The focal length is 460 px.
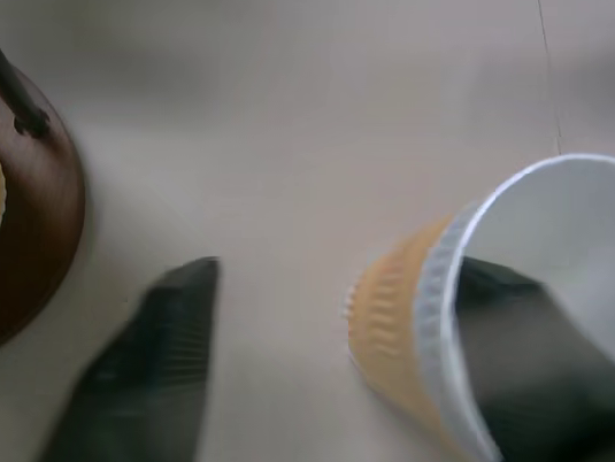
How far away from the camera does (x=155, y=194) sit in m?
0.155

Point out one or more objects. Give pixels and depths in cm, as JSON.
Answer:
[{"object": "wall", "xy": [390, 331], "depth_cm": 12.2}]

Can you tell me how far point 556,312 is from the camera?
0.073 metres

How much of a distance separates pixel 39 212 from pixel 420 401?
0.401 ft

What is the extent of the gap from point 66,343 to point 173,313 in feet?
0.297

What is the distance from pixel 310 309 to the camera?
0.165 metres

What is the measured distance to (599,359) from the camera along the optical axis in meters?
0.067

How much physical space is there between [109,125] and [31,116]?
3.1cm

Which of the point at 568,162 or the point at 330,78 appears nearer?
the point at 568,162

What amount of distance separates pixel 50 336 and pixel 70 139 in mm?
63

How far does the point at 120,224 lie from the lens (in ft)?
0.493

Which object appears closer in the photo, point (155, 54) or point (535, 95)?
point (155, 54)

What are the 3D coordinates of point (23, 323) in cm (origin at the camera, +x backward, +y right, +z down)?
(-13.0, -8.4, 2.8)

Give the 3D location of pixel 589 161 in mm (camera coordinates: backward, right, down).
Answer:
(-101, 62, -15)

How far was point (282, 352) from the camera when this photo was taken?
6.19 inches

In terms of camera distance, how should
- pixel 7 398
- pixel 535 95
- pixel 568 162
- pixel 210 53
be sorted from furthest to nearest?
pixel 535 95 → pixel 210 53 → pixel 7 398 → pixel 568 162

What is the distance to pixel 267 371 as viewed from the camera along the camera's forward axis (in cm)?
15.3

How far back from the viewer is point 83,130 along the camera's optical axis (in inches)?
5.98
